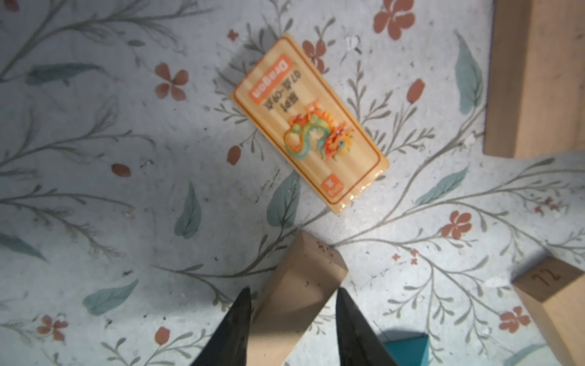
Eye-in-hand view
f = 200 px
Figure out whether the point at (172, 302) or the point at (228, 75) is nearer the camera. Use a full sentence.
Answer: The point at (228, 75) and the point at (172, 302) differ in depth, and the closer of them is the point at (228, 75).
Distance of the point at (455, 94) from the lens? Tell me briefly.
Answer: The depth of the point at (455, 94) is 9.0 centimeters.
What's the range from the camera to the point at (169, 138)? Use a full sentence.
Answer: The point at (169, 138) has a depth from the camera of 8.8 centimeters.
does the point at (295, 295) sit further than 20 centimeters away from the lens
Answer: No.
